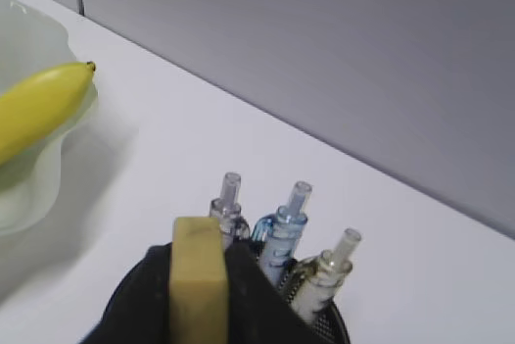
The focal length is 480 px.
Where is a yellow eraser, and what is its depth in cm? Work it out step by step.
Pixel: (199, 291)
Edges: (170, 294), (227, 293)
Size in pixels = √((227 − 170)² + (294 − 293)²) = 57 px
Physical size ≈ 1.2 cm
Distance from the camera = focal length × physical size / size in pixels = 480 × 1.2 / 57 = 10.1 cm
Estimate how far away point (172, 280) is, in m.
0.097
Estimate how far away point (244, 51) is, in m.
0.317
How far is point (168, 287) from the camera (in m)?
0.097
